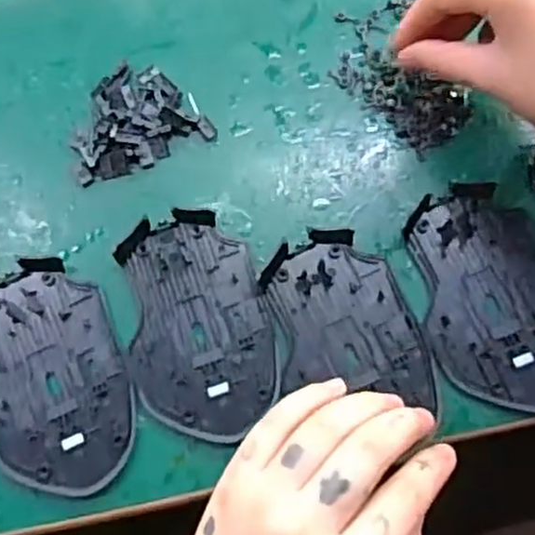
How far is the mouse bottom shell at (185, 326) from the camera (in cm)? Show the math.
Edge pixels: (178, 208), (213, 443)
Physical size ≈ 12.2 cm
Size in pixels = √((213 - 178)² + (443 - 208)²) = 238 px
Focal length ≈ 700 px
Distance from the camera = focal length × physical size / size in pixels = 700 × 12.2 / 238 = 35.9 cm
